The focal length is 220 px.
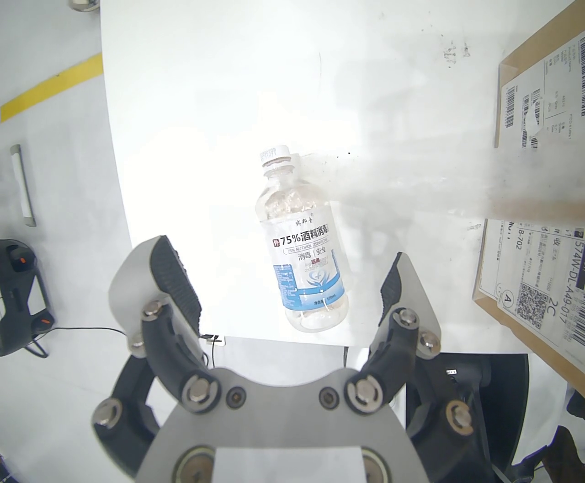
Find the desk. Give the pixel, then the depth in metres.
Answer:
(229,90), 0.236 metres

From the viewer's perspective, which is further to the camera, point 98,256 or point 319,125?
point 98,256

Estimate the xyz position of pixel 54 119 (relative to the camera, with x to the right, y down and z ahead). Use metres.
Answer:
(-1.191, -0.638, 1.014)

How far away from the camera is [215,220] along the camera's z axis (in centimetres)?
27.3

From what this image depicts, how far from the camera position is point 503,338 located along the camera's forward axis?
0.747ft

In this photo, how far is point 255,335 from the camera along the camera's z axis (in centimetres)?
29.7

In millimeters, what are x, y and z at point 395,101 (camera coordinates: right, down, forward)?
(108, -138, 205)

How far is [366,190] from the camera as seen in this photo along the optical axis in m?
0.23

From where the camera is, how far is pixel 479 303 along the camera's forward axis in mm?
216

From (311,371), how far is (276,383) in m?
0.20

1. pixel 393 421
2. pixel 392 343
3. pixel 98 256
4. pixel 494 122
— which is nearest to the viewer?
pixel 393 421

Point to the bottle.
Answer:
(304, 265)

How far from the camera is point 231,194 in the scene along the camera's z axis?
0.857 feet

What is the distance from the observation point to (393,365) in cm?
6.8

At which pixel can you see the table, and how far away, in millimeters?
(219,114), 243 millimeters

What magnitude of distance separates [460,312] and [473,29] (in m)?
0.28

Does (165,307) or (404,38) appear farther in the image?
(404,38)

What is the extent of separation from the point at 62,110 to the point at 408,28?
1.54 meters

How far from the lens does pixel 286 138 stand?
0.23 metres

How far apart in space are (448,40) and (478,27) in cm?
3.1
